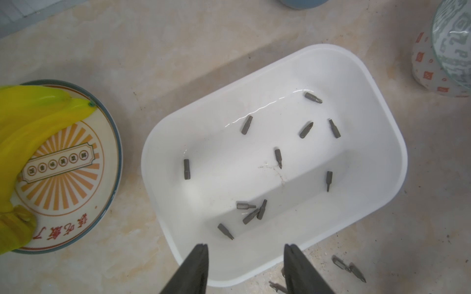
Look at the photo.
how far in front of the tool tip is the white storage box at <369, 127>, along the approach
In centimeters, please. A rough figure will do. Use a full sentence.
The gripper's remaining advance to be level with the white storage box at <369, 127> is 10 cm.
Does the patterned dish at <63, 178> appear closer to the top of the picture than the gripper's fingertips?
Yes.
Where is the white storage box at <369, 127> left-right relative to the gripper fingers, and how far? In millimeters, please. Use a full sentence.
The lateral offset of the white storage box at <369, 127> from the gripper fingertips is 135 mm right.
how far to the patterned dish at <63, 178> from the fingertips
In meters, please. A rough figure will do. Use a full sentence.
The Euclidean distance from the gripper fingertips to the patterned dish at <63, 178> is 0.25 m.
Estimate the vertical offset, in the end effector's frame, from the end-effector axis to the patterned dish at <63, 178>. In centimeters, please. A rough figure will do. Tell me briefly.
Move the gripper 4 cm down.
